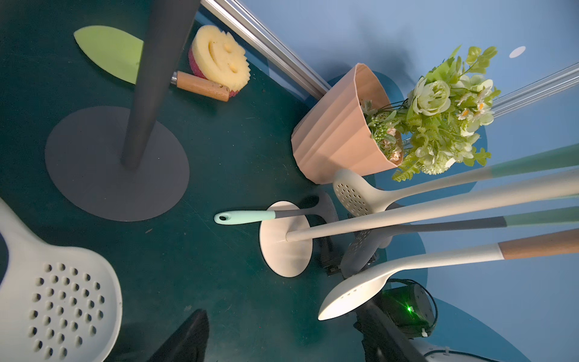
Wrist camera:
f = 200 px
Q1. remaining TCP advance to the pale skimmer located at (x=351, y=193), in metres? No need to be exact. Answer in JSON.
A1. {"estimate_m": 0.22}

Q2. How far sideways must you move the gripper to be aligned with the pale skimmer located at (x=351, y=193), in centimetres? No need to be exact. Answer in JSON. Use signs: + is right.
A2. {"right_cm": 10}

